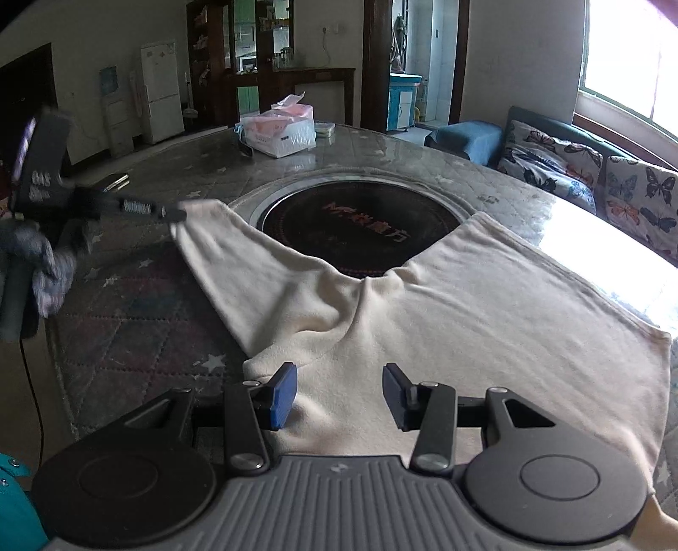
The range from the camera to the dark cooktop at (360, 224) is 14 inches.
Measured from the camera, the plastic bag at (282, 129) sits behind the table at (139, 317) by 10 inches.
Of the two, the spot at (139, 149) and the cream long-sleeved garment at (445, 314), the farther is the spot at (139, 149).
The distance from the camera to the spot at (227, 230) comes out to 12 inches.
